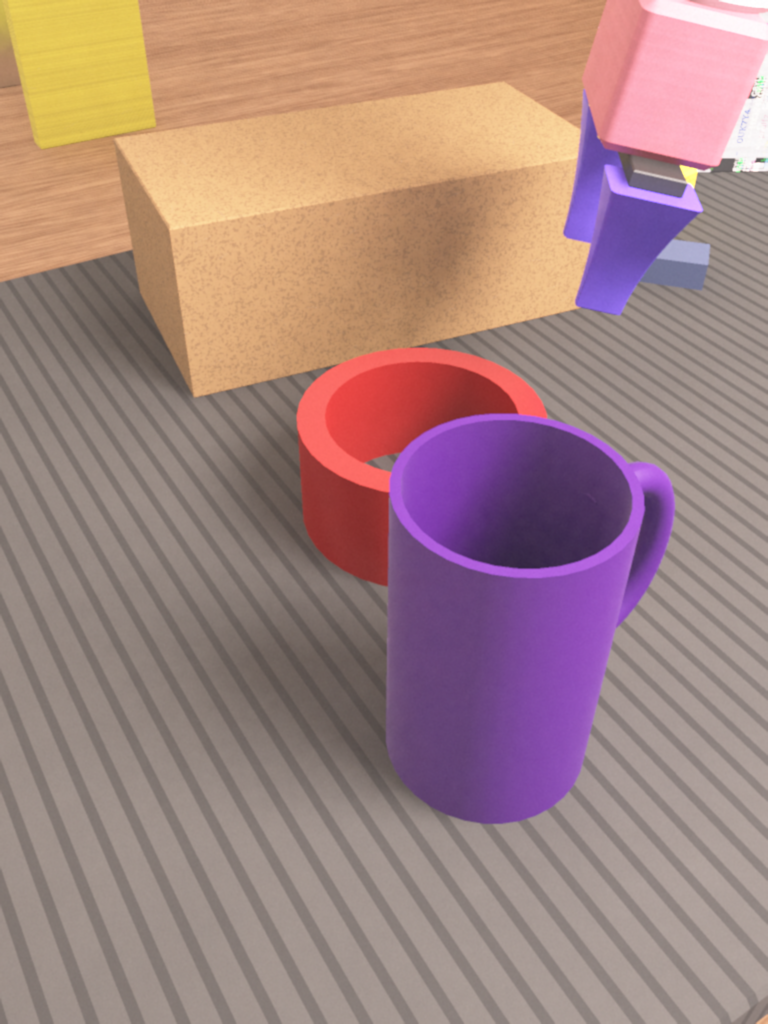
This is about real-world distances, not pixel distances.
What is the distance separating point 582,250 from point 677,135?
7.26 inches

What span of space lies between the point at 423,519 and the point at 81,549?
0.169m

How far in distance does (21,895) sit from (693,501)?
0.297 meters

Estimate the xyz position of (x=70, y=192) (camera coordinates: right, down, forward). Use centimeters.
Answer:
(-78.5, -80.0, 244.8)

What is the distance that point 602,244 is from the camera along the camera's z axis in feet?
1.153

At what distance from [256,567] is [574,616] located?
0.173m

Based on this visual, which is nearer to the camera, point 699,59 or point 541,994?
point 541,994

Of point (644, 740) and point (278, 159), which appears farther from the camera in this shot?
point (278, 159)

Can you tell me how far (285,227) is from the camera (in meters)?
0.437

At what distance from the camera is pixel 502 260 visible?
0.497 m

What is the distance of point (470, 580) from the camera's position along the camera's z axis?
0.774 ft

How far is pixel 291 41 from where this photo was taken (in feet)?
11.154

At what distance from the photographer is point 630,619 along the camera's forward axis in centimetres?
36.7

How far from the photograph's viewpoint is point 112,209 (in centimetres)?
237.6

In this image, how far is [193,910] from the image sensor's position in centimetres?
28.1

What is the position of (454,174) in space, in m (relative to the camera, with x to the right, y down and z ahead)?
(0.033, -0.159, 0.460)

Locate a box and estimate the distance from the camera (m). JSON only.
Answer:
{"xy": [350, 230], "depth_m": 0.451}

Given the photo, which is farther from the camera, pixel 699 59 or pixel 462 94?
pixel 462 94
